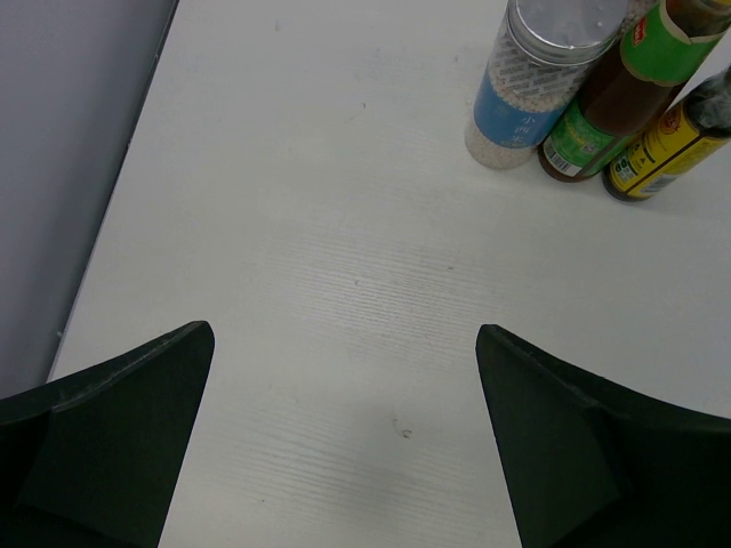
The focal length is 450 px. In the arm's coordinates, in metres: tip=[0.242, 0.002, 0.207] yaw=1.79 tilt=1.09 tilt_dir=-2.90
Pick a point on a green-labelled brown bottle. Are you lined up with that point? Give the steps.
Green-labelled brown bottle: pixel (643, 73)
Going straight down, the gripper lands at: (364, 357)
Error right in the image ≈ 0.151 m
Error up in the image ≈ 0.141 m
Image right, in the arm's axes = (cos(yaw), sin(yaw)) = (cos(1.79), sin(1.79)) = (-0.217, 0.976)
Image up, in the arm's axes = (-sin(yaw), cos(yaw)) = (-0.976, -0.217)
Move = error right · image right + error up · image up = 0.151 · (-0.217, 0.976) + 0.141 · (-0.976, -0.217) = (-0.170, 0.117) m
Target = tip + move = (0.242, 0.002) + (-0.170, 0.117) = (0.072, 0.119) m
Distance to move = √((-0.170)² + 0.117²) = 0.206 m
Lined up (within 0.02 m)? 0.206 ≥ 0.02, so no
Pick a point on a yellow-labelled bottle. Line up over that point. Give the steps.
Yellow-labelled bottle: pixel (693, 128)
Going straight down, the gripper lands at: (364, 357)
Error right in the image ≈ 0.194 m
Error up in the image ≈ 0.126 m
Image right, in the arm's axes = (cos(yaw), sin(yaw)) = (cos(1.79), sin(1.79)) = (-0.217, 0.976)
Image up, in the arm's axes = (-sin(yaw), cos(yaw)) = (-0.976, -0.217)
Move = error right · image right + error up · image up = 0.194 · (-0.217, 0.976) + 0.126 · (-0.976, -0.217) = (-0.165, 0.162) m
Target = tip + move = (0.242, 0.002) + (-0.165, 0.162) = (0.077, 0.164) m
Distance to move = √((-0.165)² + 0.162²) = 0.231 m
Lined up already (within 0.02 m)? 0.231 ≥ 0.02, so no
